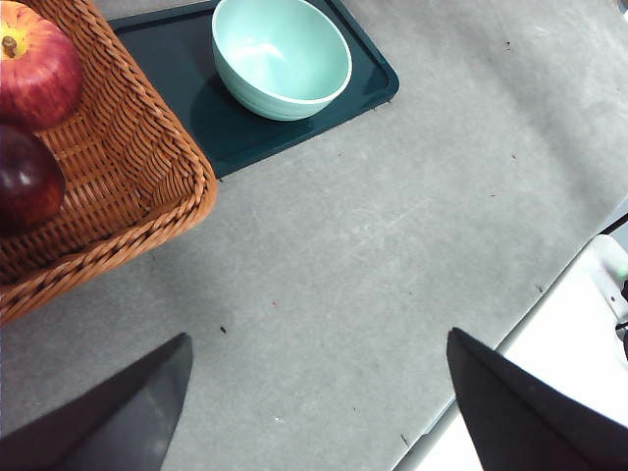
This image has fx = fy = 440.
Measured from the camera, the basket at x=136, y=186 is 32.4 cm away.
Measured from the camera, the apple at x=38, y=66 is 26.4 cm away.
In the gripper frame, the vertical correction needed to align with the apple at x=38, y=66 is 7.3 cm up.
Taken left-right from the claw, the apple at x=38, y=66 is located 16.8 cm to the left.
Compared with the jaws, the basket at x=136, y=186 is off to the left.
